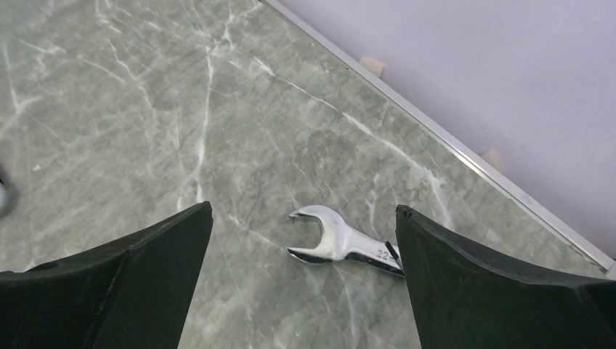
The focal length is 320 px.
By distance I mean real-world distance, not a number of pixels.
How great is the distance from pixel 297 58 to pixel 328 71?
0.036m

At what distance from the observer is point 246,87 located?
0.967 feet

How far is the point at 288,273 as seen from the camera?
21.6 centimetres

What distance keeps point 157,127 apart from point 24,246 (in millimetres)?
126

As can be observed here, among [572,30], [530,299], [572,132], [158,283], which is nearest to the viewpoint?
[530,299]

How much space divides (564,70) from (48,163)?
1.266ft

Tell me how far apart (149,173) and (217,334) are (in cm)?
13.4

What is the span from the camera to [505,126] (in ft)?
0.852

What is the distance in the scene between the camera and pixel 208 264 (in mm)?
218

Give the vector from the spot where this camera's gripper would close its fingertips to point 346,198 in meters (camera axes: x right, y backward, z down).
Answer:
(0.031, -0.094, 0.001)

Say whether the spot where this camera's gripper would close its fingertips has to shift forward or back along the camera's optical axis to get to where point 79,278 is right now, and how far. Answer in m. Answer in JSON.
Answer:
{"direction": "back", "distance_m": 0.082}

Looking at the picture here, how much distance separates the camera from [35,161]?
10.00 inches

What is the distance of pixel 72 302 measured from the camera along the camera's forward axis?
6.5 cm

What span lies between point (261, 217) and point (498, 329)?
185mm

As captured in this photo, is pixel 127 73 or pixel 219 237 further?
pixel 127 73

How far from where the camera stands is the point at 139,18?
339 mm

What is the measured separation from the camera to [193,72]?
303mm

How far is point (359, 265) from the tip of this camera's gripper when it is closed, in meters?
0.091

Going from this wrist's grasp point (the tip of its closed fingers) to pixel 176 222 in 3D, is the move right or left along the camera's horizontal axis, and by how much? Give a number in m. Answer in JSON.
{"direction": "left", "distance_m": 0.044}

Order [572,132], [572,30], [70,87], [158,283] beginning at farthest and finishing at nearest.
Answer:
[70,87], [572,132], [572,30], [158,283]

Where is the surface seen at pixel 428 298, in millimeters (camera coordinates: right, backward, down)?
(39, -106, 42)

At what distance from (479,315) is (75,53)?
0.398 metres

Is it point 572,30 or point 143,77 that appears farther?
point 143,77

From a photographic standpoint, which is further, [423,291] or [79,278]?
[423,291]

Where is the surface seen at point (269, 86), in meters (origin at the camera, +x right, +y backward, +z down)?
(-0.041, -0.296, -0.081)

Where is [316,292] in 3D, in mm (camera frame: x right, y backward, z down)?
(2, -210, 80)

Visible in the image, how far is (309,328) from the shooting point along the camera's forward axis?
0.200 meters
